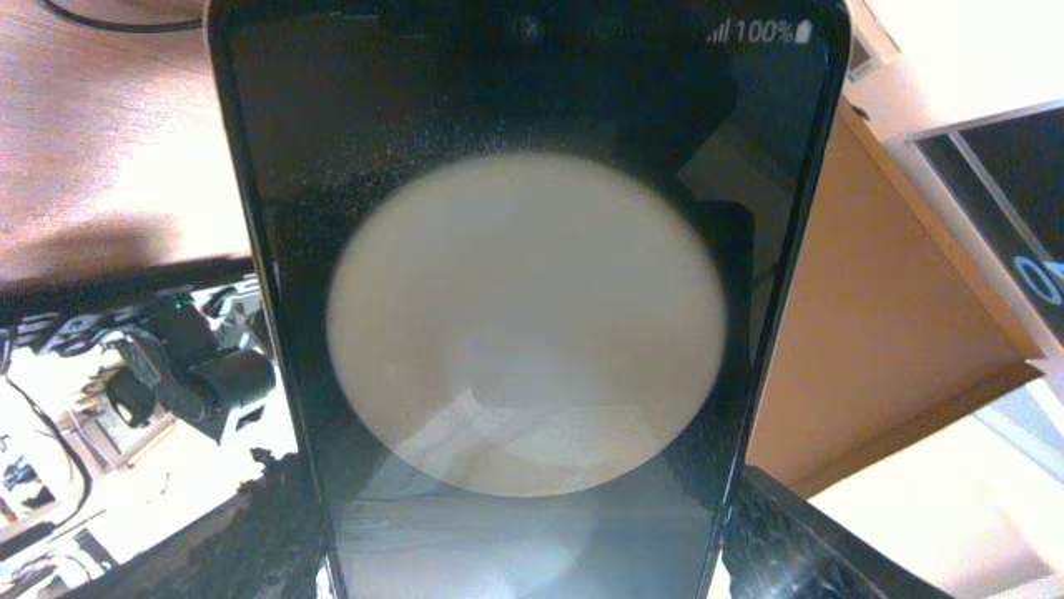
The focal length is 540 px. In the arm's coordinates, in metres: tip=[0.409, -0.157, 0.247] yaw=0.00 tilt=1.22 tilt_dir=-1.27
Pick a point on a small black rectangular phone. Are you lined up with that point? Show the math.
Small black rectangular phone: at (526, 163)
Going straight down, the gripper lands at: (527, 491)
Gap right in the image ≈ 0.032 m
Gap up in the image ≈ 0.027 m
Image right, in the arm's axes = (cos(yaw), sin(yaw)) = (cos(0.00), sin(0.00)) = (1.000, 0.000)
Image up, in the arm's axes = (-sin(yaw), cos(yaw)) = (0.000, 1.000)
Move = gap right × image right + gap up × image up = 0.032 × (1.000, 0.000) + 0.027 × (0.000, 1.000) = (0.032, 0.027) m
New position = tip + move = (0.409, -0.157) + (0.032, 0.027) = (0.441, -0.130) m
Distance to move = √(0.032² + 0.027²) = 0.042 m
Lined up (within 0.02 m)? 0.042 ≥ 0.02, so no
